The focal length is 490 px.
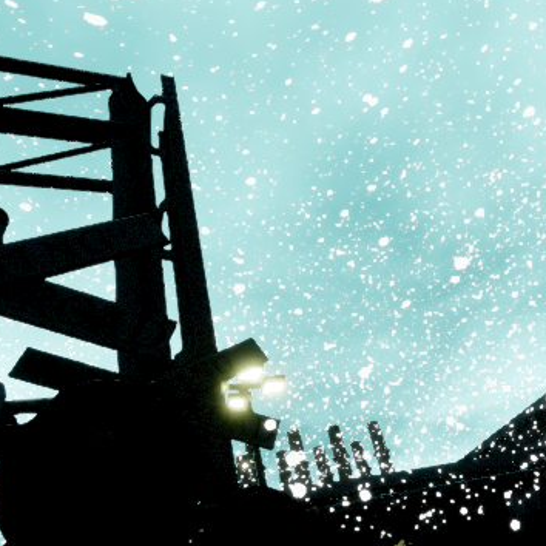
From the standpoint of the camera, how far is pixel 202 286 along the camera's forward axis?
458 cm

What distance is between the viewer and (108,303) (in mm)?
2700

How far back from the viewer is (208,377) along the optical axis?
3717 millimetres

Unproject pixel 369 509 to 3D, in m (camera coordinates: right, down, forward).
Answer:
(5.43, 13.35, 25.75)

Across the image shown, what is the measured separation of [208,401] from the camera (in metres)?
3.61

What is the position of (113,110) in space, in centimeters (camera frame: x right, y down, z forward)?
(-171, -174, 604)

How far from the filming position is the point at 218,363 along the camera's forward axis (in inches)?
150

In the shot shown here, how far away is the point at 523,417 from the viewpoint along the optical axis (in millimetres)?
39603

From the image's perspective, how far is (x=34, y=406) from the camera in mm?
2233

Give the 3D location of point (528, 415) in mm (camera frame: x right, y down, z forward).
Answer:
(22196, 12423, 39113)

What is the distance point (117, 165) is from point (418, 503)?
27479mm

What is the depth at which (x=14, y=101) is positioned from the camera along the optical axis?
5.75 m

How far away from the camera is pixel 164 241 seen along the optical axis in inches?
120
